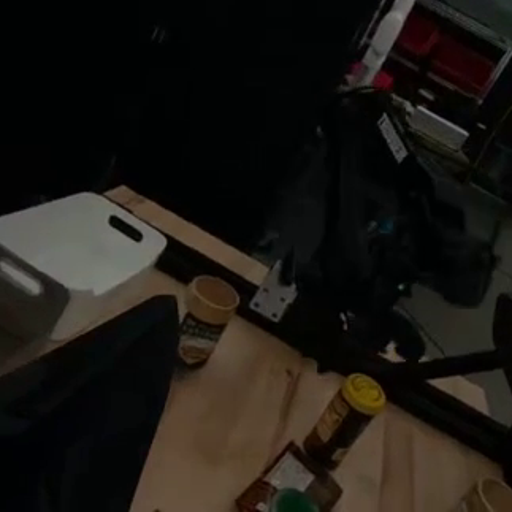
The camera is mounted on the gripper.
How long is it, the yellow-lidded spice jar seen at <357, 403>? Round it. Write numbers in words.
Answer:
eleven centimetres
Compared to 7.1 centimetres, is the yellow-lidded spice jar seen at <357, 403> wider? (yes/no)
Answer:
no
